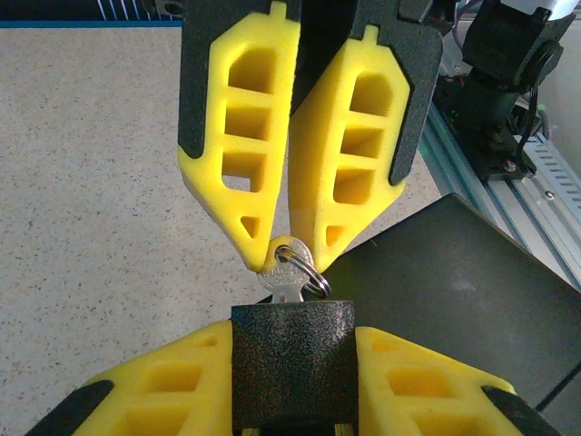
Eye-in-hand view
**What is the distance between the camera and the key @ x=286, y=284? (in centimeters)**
approximately 9.6 centimeters

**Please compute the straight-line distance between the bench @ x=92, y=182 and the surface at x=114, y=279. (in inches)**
approximately 5.0 inches

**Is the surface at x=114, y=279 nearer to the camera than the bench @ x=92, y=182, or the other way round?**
the surface at x=114, y=279

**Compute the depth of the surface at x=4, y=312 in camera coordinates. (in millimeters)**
approximately 283 millimeters

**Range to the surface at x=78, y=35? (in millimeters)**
approximately 551 millimeters

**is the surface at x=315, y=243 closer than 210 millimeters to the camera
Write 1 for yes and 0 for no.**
1

